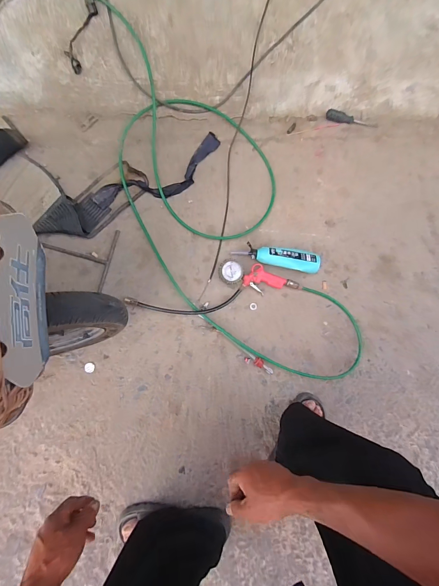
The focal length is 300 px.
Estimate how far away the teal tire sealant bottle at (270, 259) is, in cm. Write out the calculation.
Edges: (232, 252), (319, 270)
True size ≈ 25.6 cm
Apparent size = sqrt((319 - 232)^2 + (270 - 252)^2) = 89 px
Distance from the camera = focal length * true size / apparent size = 300 * 25.6 / 89 = 86.3 cm
